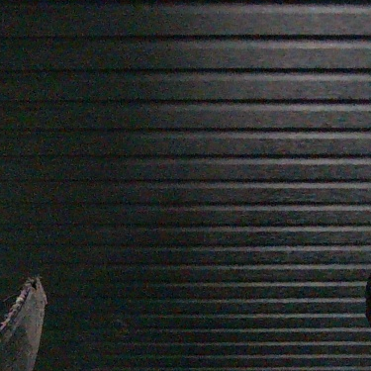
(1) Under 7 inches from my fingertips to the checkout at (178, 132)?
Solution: no
